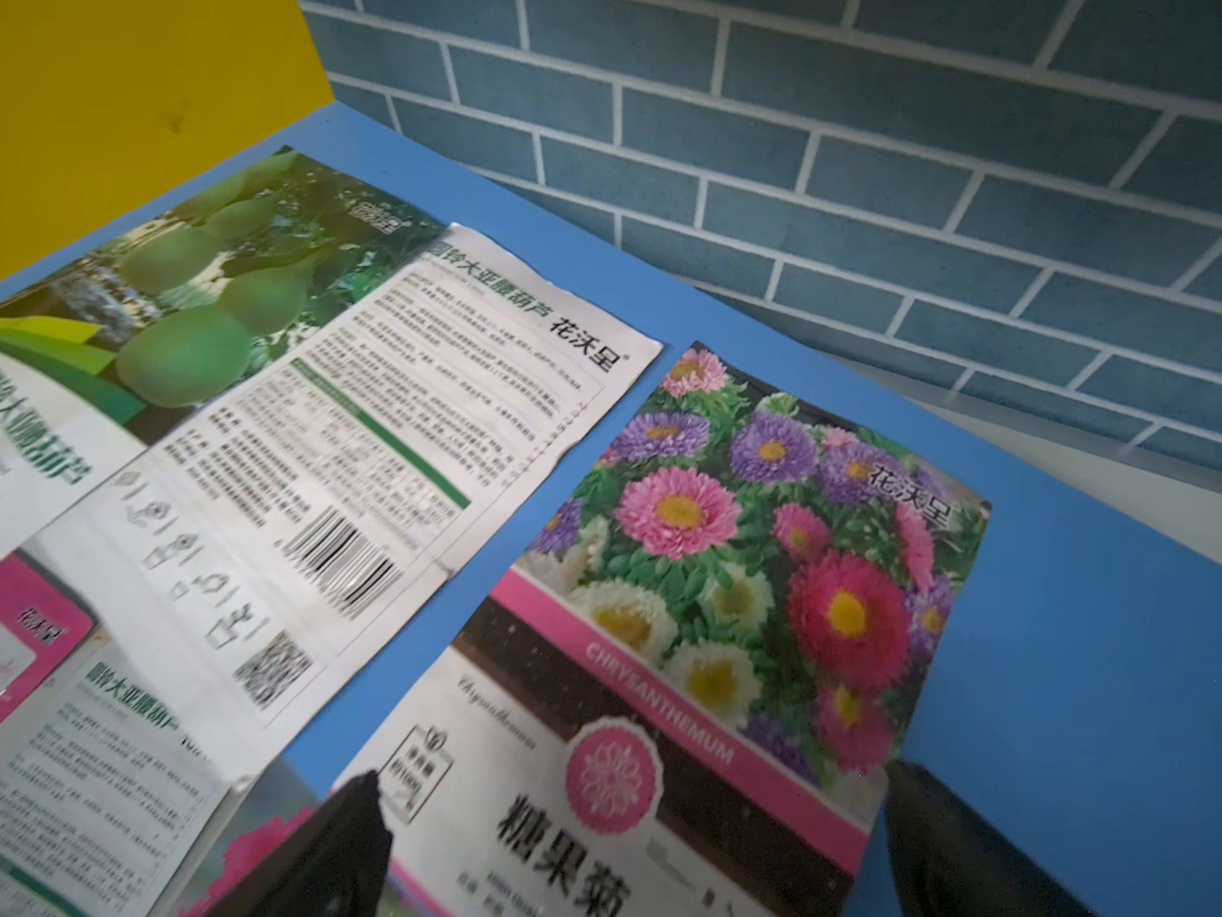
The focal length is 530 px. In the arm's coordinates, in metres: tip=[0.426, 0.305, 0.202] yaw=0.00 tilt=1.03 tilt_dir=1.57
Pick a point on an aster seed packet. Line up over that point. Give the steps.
Aster seed packet: pixel (643, 740)
Spot straight below the gripper: (622, 808)
Error right in the picture ≈ 0.005 m
Error up in the picture ≈ 0.015 m
Picture right, in the arm's axes = (cos(yaw), sin(yaw)) = (cos(0.00), sin(0.00)) = (1.000, 0.000)
Picture up, in the arm's axes = (-sin(yaw), cos(yaw)) = (0.000, 1.000)
Move = error right × picture right + error up × picture up = 0.005 × (1.000, 0.000) + 0.015 × (0.000, 1.000) = (0.005, 0.015) m
Target = tip + move = (0.426, 0.305) + (0.005, 0.015) = (0.431, 0.320) m
Distance to move = √(0.005² + 0.015²) = 0.016 m
Lined up before moving (within 0.02 m)? 0.016 < 0.02, so yes
